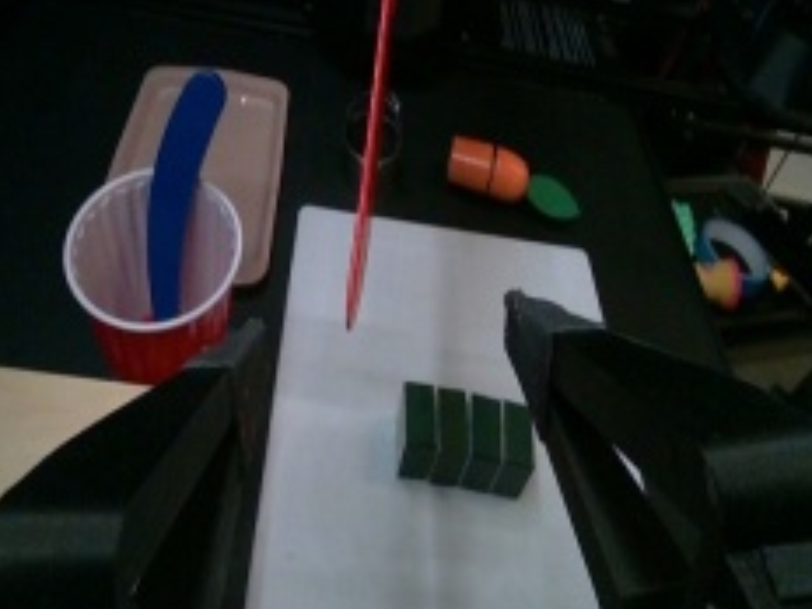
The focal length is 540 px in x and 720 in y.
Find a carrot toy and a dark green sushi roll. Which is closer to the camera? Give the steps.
Carrot toy: pixel (488, 159), depth ≈ 57.8 cm
Dark green sushi roll: pixel (453, 435), depth ≈ 38.3 cm
Depths: 38.3 < 57.8
Closer to the camera: dark green sushi roll
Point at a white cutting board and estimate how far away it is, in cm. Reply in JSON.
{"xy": [365, 582], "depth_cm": 36.4}
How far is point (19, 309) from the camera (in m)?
0.452
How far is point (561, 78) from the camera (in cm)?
75.4
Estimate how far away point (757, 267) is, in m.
0.805
